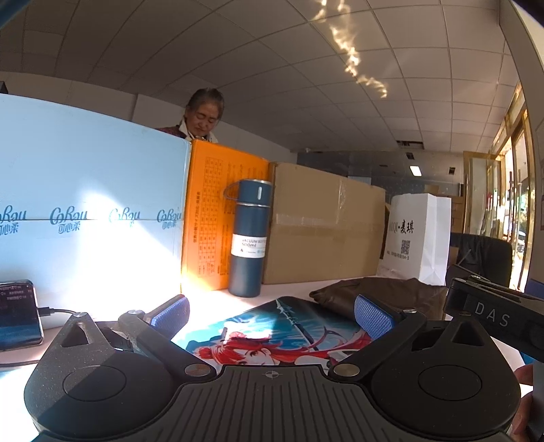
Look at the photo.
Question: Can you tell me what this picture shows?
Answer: A black gripper reaches over a tabletop with a colourful printed mat, boxes, a dark blue cylindrical container and a white bag, while a person is visible behind the boxes.

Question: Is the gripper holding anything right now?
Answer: No, there is nothing between its black jaws.

Question: the brown carton at 323,224 further from lens than the orange box at 218,218
(yes/no)
Answer: Yes

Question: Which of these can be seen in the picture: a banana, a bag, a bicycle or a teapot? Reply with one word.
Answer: Bag

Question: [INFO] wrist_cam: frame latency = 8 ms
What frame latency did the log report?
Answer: 8 ms

Question: distance the printed mat at 272,333 and the white paper bag at 418,235
Use millimeters.
Answer: Roughly 544 mm

